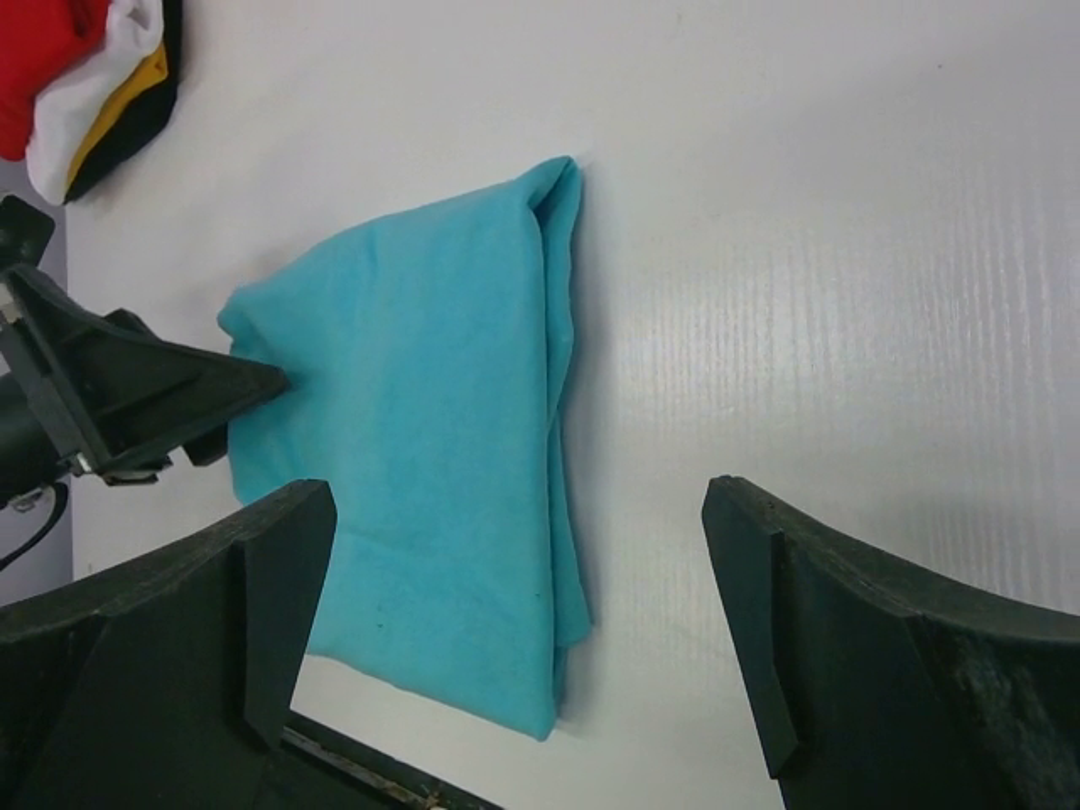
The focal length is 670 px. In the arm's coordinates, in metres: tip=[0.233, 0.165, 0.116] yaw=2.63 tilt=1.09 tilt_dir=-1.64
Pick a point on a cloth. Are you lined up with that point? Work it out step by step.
Cloth: pixel (417, 333)
Where the gripper would land if it went straight down: (711, 476)
Offset right in the image ~ -0.127 m
Offset up in the image ~ 0.061 m
Image right, in the arm's axes = (cos(yaw), sin(yaw)) = (cos(2.63), sin(2.63)) = (-0.872, 0.490)
Image up, in the arm's axes = (-sin(yaw), cos(yaw)) = (-0.490, -0.872)
Move = offset right * image right + offset up * image up = -0.127 * (-0.872, 0.490) + 0.061 * (-0.490, -0.872) = (0.081, -0.115) m
New position = tip + move = (0.233, 0.165) + (0.081, -0.115) = (0.314, 0.050) m
Length of the move = sqrt(0.081**2 + (-0.115)**2) = 0.141 m
Lined up (within 0.02 m)? 0.141 >= 0.02, so no
